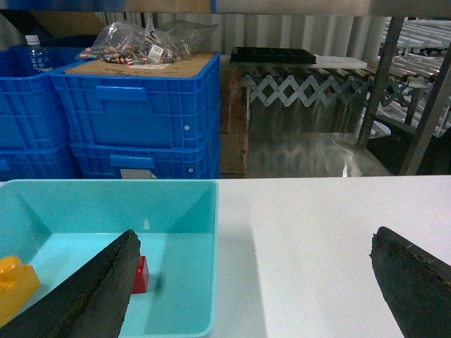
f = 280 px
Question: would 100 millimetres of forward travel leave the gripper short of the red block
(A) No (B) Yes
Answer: (B) Yes

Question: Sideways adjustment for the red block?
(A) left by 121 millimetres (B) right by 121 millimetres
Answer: (A) left by 121 millimetres

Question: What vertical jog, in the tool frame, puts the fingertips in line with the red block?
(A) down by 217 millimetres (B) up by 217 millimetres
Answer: (A) down by 217 millimetres

